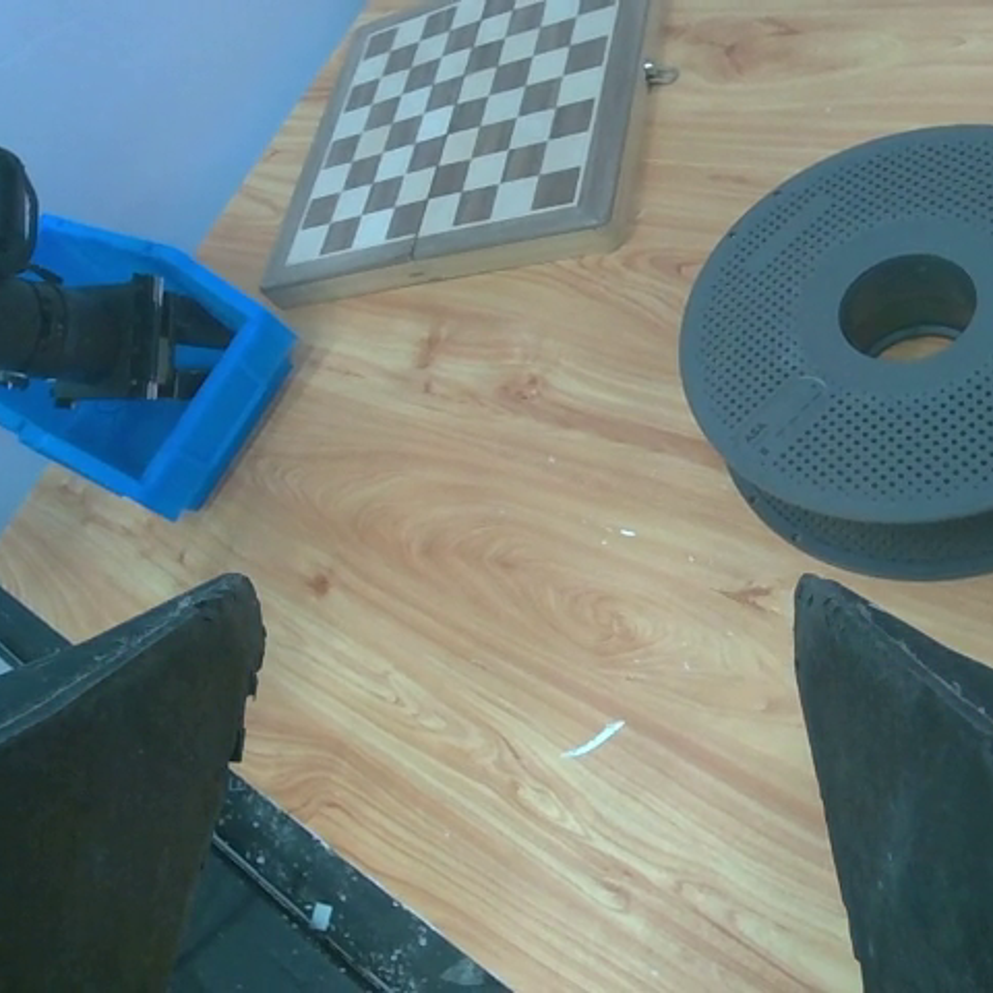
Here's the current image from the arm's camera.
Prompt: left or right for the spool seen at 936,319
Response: right

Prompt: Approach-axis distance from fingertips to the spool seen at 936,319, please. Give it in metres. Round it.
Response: 0.24

